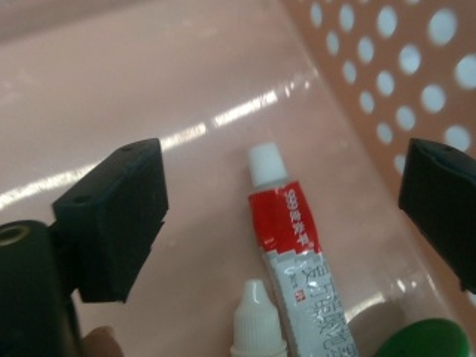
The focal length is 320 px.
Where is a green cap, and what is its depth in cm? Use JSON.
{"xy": [433, 338], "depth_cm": 11.4}
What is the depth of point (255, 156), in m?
0.132
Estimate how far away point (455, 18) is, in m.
0.086
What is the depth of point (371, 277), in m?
0.142
